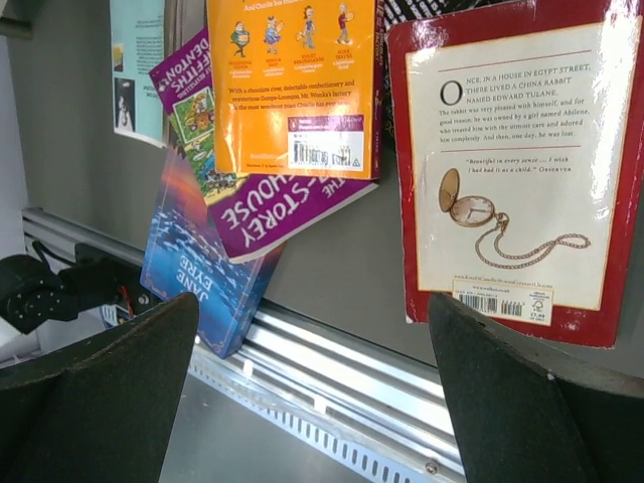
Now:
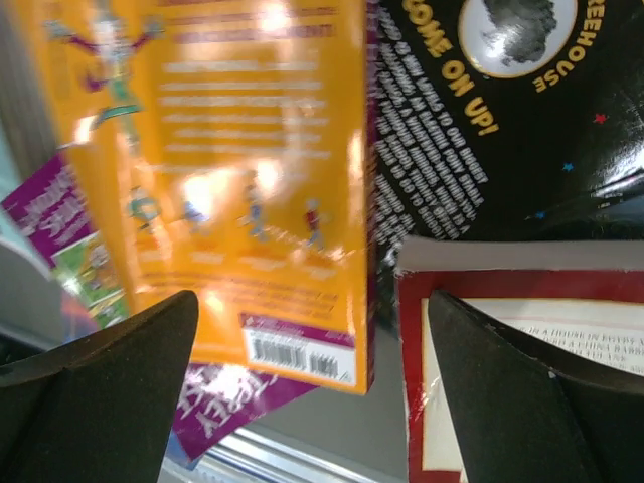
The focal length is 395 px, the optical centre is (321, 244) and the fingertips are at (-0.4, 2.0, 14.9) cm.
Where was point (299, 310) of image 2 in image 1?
[328, 103]
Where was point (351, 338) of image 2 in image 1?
[361, 121]
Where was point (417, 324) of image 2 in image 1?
[403, 80]
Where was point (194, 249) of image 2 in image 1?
[266, 65]
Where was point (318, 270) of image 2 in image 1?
[343, 62]
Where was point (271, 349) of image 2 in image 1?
[305, 150]
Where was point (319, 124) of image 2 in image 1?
out of view
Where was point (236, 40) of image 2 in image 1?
out of view
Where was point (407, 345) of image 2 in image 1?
[397, 106]
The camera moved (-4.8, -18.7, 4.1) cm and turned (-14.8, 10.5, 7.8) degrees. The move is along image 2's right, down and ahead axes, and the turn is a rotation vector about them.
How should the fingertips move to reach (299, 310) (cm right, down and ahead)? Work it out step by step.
In image 1: (328, 103)
Lens distortion: small
With the camera's turn undone = (328, 103) rotated by (14.8, -10.5, -7.8) degrees = (220, -25)
Shift in y = -25 - 310 = -335 px
Pixels from centre = -25 - 244 = -269 px
Depth = (focal length · move down - pixels from centre · move ahead) / shift = (395 · (-18.7) - (-269) · 4.1) / (-335) = (-7386.5 - (-1102.9)) / (-335) = -6283.6 / (-335) = 18.8 cm
Right of the camera = (x - centre x) · depth / focal length = (299 - 321) · 18.8 / 395 = -1.0 cm
Down from the camera = (y - centre y) · depth / focal length = (310 - 244) · 18.8 / 395 = 3.1 cm
From the fingertips = (right, down, depth) - fingertips = (-1.0, 3.1, 18.8) - (-0.4, 2.0, 14.9) = (-0.6, 1.1, 3.9) cm
Between the fingers? no
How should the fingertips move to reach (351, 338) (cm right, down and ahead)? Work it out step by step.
In image 1: (361, 121)
Lens distortion: small
With the camera's turn undone = (361, 121) rotated by (14.8, -10.5, -7.8) degrees = (262, -4)
Shift in y = -4 - 338 = -342 px
Pixels from centre = -4 - 244 = -248 px
Depth = (focal length · move down - pixels from centre · move ahead) / shift = (395 · (-18.7) - (-248) · 4.1) / (-342) = (-7386.5 - (-1016.8)) / (-342) = -6369.7 / (-342) = 18.6 cm
Right of the camera = (x - centre x) · depth / focal length = (351 - 321) · 18.6 / 395 = 1.4 cm
Down from the camera = (y - centre y) · depth / focal length = (338 - 244) · 18.6 / 395 = 4.4 cm
From the fingertips = (right, down, depth) - fingertips = (1.4, 4.4, 18.6) - (-0.4, 2.0, 14.9) = (1.8, 2.4, 3.7) cm
Between the fingers? no
